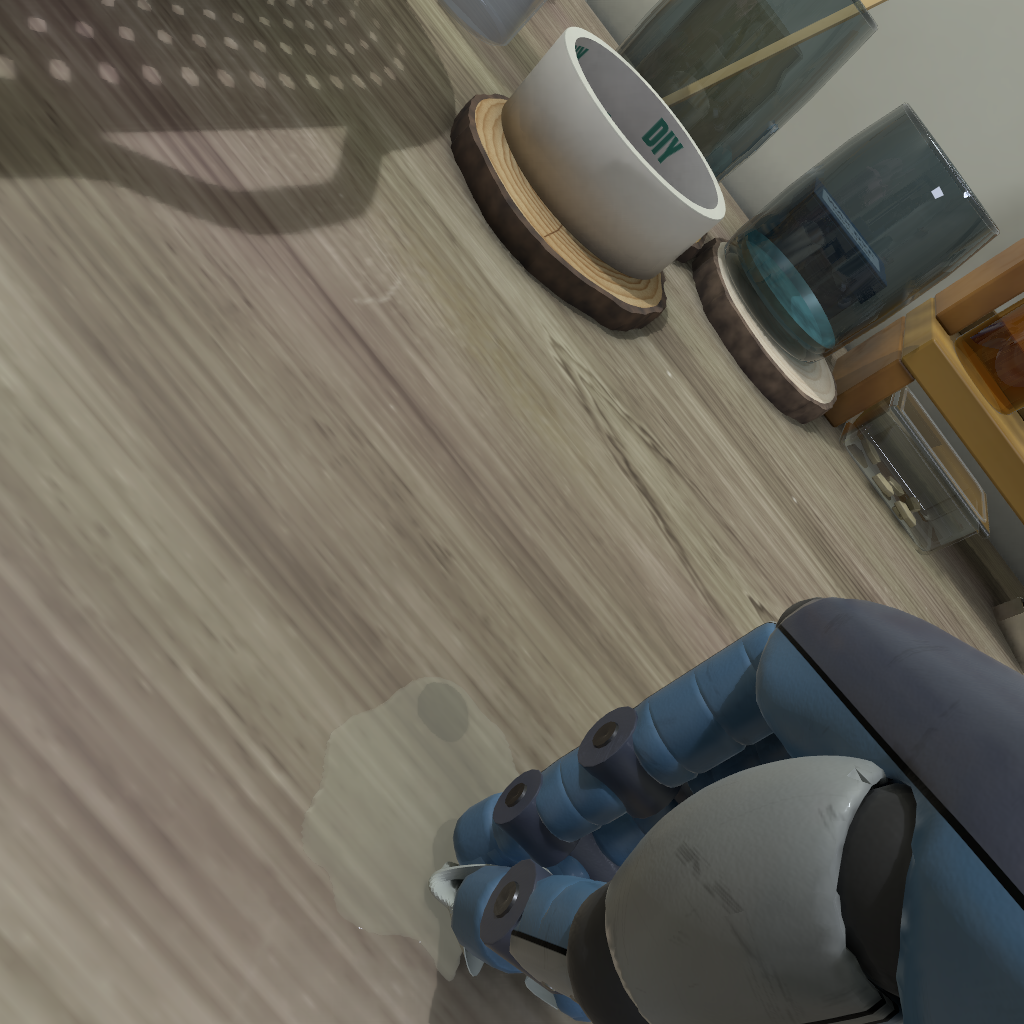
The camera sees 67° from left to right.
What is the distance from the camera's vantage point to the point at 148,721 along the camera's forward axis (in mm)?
123

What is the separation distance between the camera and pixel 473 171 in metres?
0.289

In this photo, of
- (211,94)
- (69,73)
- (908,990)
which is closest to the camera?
(908,990)

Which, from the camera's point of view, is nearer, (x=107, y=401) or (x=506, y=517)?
(x=107, y=401)

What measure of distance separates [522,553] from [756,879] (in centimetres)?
13.8

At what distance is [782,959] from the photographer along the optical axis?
0.234 ft

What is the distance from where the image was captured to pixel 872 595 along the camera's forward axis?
37.2 centimetres

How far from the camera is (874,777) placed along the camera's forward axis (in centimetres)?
7.5

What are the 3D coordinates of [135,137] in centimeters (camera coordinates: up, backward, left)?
(9.0, -18.5, 9.1)

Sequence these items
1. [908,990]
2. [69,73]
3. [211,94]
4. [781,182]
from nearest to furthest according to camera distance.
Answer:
1. [908,990]
2. [69,73]
3. [211,94]
4. [781,182]

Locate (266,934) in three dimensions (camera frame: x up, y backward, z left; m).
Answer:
(-0.066, -0.120, 0.038)

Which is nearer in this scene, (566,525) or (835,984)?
(835,984)

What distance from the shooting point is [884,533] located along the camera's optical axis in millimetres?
433

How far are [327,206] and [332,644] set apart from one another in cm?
13.7

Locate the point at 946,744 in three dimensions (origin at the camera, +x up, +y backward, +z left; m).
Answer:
(-0.022, -0.072, -0.041)

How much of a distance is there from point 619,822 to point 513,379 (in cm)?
14.5

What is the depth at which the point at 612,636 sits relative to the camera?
217mm

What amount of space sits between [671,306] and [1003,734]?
334mm

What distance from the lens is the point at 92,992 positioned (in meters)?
0.102

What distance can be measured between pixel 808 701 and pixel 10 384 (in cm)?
13.8

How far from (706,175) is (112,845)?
34.2 centimetres

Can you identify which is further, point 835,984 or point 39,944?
point 39,944

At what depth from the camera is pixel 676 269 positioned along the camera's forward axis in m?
0.411
